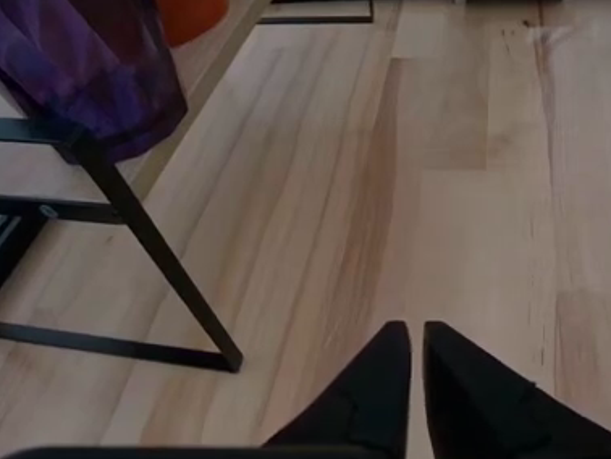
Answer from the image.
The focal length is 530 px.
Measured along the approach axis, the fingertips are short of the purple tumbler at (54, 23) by four inches.
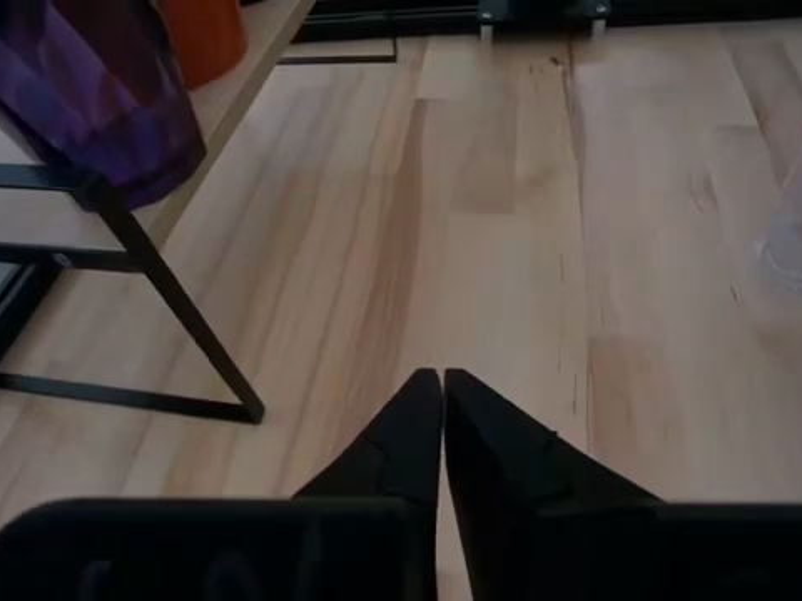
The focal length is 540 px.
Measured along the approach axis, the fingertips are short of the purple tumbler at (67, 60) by four inches.
